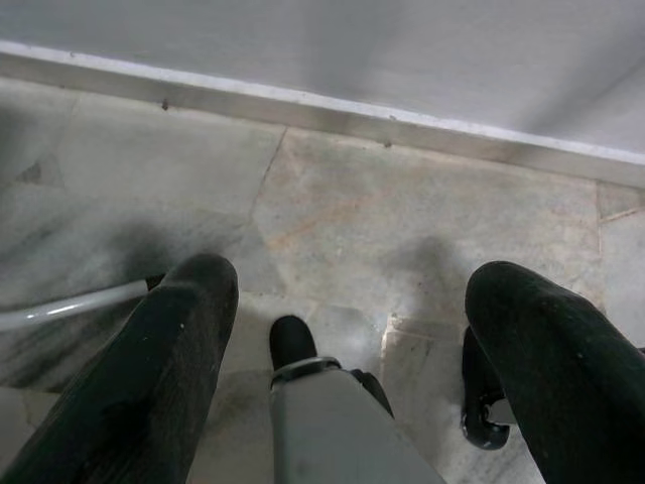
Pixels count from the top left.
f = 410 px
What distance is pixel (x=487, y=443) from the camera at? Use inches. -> 23.9in
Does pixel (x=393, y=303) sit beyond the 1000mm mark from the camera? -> no
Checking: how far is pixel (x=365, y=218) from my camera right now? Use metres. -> 0.683m
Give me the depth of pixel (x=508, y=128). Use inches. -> 24.3in
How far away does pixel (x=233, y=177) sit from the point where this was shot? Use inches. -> 26.8in
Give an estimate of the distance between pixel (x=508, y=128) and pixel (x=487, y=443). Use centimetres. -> 47.4cm
